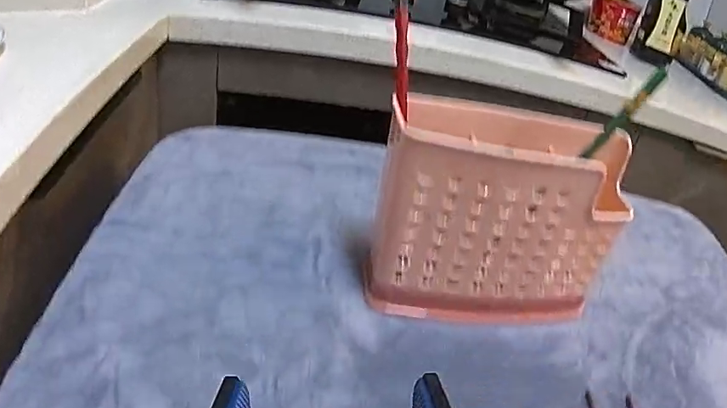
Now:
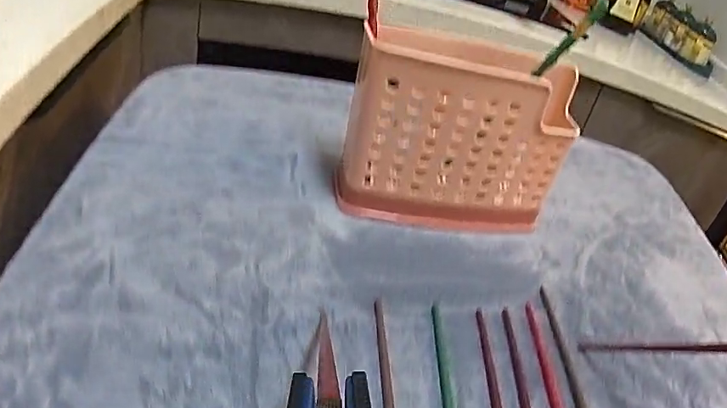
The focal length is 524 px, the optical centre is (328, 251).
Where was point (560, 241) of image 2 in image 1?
[606, 328]
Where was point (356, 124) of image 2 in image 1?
[386, 211]
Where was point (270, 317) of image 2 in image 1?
out of view
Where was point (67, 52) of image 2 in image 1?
[69, 121]
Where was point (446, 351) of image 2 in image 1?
out of view
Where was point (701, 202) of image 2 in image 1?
out of view
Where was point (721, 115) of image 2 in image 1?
out of view
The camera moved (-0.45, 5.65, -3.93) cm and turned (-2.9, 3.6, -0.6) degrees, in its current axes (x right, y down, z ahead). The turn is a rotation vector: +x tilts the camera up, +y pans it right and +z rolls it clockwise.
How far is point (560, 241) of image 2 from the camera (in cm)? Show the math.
Match in image 1: (606, 328)
Lens distortion: too large to triangulate
Depth by eye ≈ 45.1 cm
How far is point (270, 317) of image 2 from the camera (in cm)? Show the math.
Match in image 1: out of view, so can't triangulate
Depth by eye ≈ 33.6 cm
